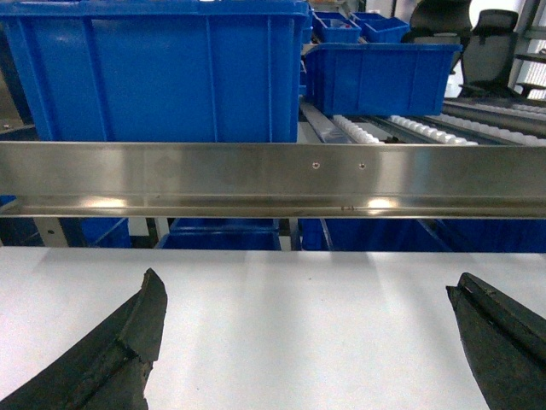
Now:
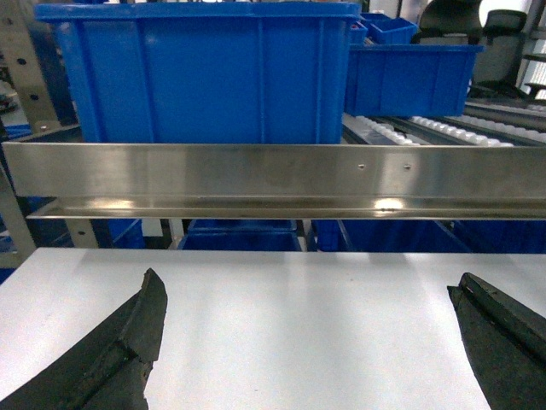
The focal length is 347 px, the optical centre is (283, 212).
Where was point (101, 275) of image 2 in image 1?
[61, 274]
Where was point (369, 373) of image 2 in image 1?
[315, 372]
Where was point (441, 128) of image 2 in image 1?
[415, 127]
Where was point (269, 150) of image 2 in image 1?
[222, 149]
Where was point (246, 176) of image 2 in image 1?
[200, 174]
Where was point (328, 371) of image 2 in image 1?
[273, 370]
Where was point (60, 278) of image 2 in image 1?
[19, 277]
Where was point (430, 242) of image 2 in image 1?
[413, 241]
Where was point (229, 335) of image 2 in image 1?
[181, 333]
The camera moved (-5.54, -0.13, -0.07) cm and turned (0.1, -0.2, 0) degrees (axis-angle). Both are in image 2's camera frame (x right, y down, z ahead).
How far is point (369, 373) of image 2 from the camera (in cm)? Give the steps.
Same point in image 1: (315, 372)
Lens distortion: small
Without the rotation = (315, 372) rotated by (-0.1, 0.2, 0) degrees = (316, 373)
Shift in x = 316 - 369 = -53 px
Pixels from centre = 316 - 283 = 33 px
Depth = (focal length × move right - pixels from centre × move ahead) / shift = (347 × (-5.54) - 33 × (-0.07)) / (-53) = (-1922.38 - (-2.31)) / (-53) = -1920.07 / (-53) = 36.2 cm
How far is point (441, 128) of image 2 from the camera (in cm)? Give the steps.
Same point in image 1: (415, 127)
Lens distortion: small
Without the rotation = (415, 127) rotated by (-0.1, 0.2, 0) degrees = (416, 128)
Shift in x = 416 - 441 = -25 px
Pixels from centre = 416 - 283 = 133 px
Depth = (focal length × move right - pixels from centre × move ahead) / shift = (347 × (-5.54) - 133 × (-0.07)) / (-25) = (-1922.38 - (-9.31)) / (-25) = -1913.07 / (-25) = 76.5 cm
